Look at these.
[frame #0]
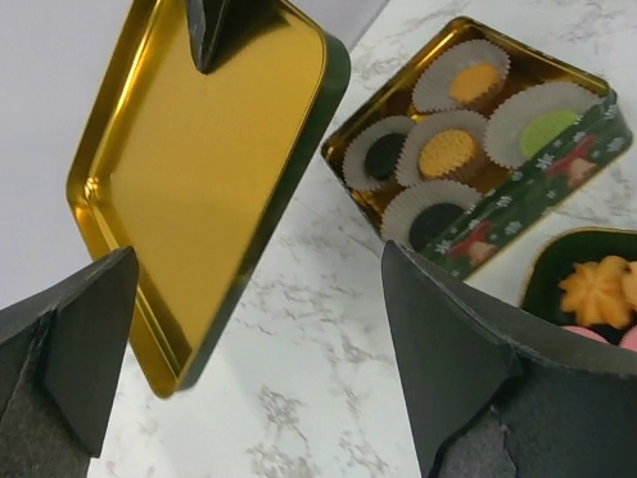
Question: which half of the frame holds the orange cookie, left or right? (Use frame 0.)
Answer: right

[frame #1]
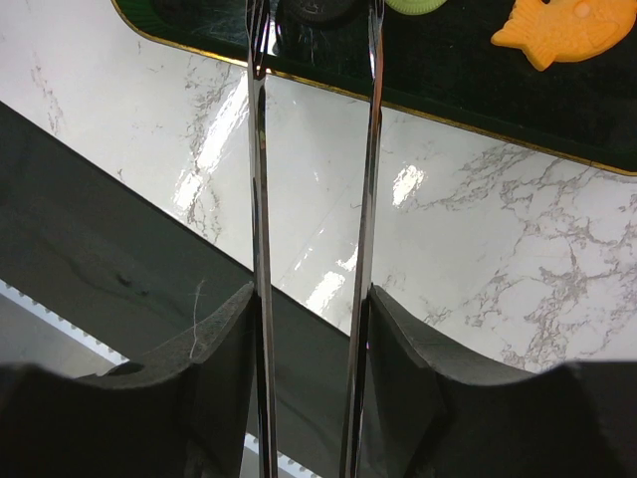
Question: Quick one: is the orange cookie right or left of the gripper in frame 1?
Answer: right

